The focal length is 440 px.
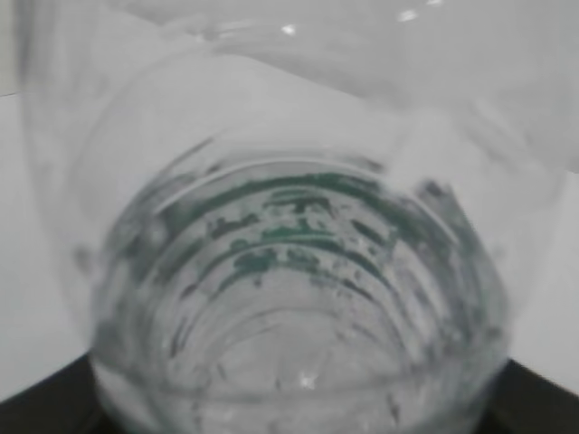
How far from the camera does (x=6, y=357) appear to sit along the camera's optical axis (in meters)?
0.186

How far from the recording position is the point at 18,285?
0.218 metres

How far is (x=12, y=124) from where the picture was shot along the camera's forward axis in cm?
35.0

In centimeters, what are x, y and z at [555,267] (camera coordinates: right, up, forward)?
(14.5, -3.6, 24.6)

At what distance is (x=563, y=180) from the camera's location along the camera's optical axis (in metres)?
0.319

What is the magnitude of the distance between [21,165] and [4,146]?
0.034 m

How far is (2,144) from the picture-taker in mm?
327

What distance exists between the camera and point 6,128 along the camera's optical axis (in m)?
0.346

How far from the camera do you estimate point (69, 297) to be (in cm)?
21.5

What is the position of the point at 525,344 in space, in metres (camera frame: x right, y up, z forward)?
(0.106, -0.065, 0.204)

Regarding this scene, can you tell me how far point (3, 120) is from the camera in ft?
1.170

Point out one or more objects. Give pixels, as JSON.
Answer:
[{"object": "bottle", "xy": [290, 271]}]

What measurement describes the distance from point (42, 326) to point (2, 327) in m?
0.017
